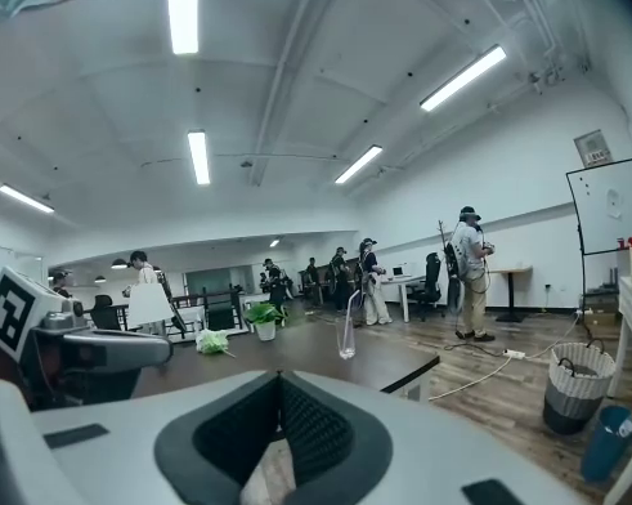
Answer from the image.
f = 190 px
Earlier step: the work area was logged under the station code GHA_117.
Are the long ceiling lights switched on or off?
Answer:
The long ceiling lights are switched on.
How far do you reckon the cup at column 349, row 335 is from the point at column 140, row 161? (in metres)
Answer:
That's roughly 4.33 metres.
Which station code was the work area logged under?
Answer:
The work area was logged under station code GHA_117.
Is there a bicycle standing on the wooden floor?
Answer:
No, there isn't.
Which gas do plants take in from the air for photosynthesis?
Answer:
Carbon dioxide
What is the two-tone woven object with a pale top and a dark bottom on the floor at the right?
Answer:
It is a basket.
